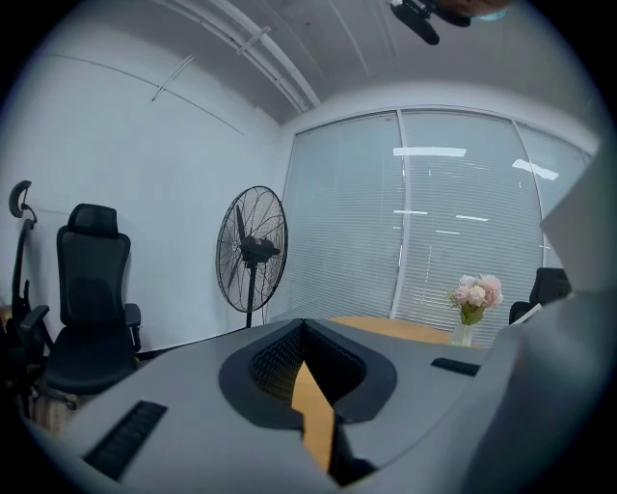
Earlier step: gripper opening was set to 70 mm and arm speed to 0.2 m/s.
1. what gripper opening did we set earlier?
70 mm
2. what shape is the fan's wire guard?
The fan's wire guard is round.
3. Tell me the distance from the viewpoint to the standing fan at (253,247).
85 centimeters
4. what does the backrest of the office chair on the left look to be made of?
Black mesh
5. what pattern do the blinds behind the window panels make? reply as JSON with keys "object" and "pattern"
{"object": "blinds", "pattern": "thin horizontal lines"}
